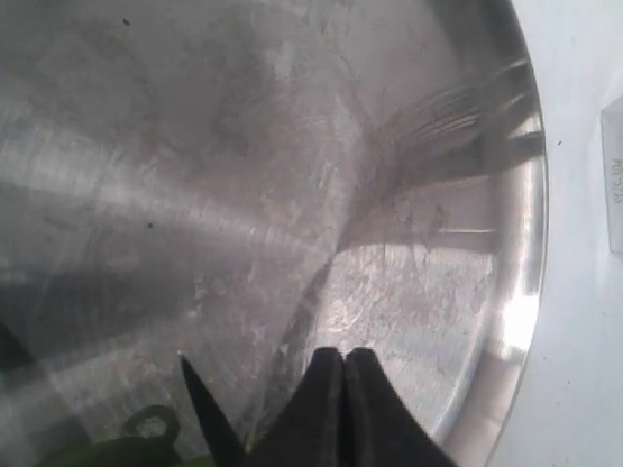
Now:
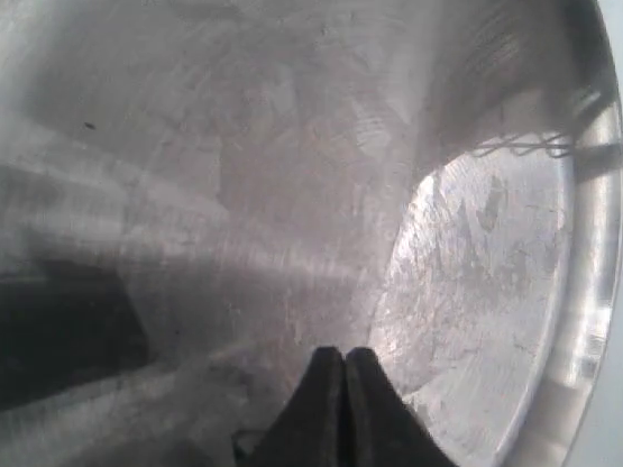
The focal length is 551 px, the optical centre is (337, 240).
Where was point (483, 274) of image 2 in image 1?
[419, 287]
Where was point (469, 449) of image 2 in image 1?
hidden
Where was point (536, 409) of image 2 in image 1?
[448, 434]
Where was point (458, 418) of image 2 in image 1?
hidden
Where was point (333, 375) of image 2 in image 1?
on the gripper
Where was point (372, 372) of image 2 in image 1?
on the gripper
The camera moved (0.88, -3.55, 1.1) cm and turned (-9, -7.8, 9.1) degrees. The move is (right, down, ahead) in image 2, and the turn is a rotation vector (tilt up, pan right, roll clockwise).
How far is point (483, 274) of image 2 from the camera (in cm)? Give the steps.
In image 1: (419, 287)
Lens distortion: small
Corrected for the turn = (419, 287) rotated by (9, 7.8, -9.1) degrees = (497, 180)
Disparity in y = 180 - 274 = -94 px
Pixels from centre = 180 - 240 = -60 px
Depth = (focal length * move down - pixels from centre * move ahead) / disparity = (551 * (-3.55) - (-60) * 1.1) / (-94) = (-1956.05 - (-66)) / (-94) = -1890.05 / (-94) = 20.1 cm
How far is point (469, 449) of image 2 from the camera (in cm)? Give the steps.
In image 1: hidden, so can't triangulate
Depth by eye: about 20.8 cm
